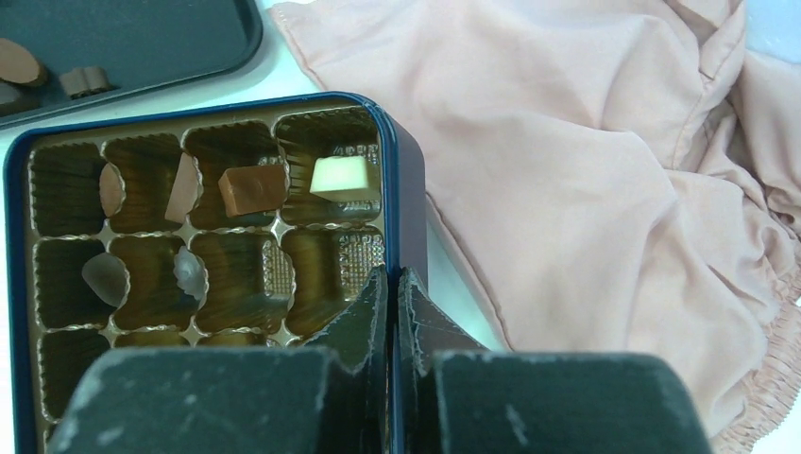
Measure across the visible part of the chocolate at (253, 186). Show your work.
True size ≈ 2.0 cm
Opposite edges: (250, 167), (257, 211)
Size in the image = √((257 - 250)² + (211 - 167)²) = 45 px
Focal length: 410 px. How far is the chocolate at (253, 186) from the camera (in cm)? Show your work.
Distance from the camera = focal length × true size / size in the image = 410 × 2.0 / 45 = 18.2 cm
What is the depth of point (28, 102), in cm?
27.4
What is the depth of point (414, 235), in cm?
16.8
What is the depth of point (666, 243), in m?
0.297
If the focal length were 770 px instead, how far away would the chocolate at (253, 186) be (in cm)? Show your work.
Distance from the camera = focal length × true size / size in the image = 770 × 2.0 / 45 = 34.2 cm
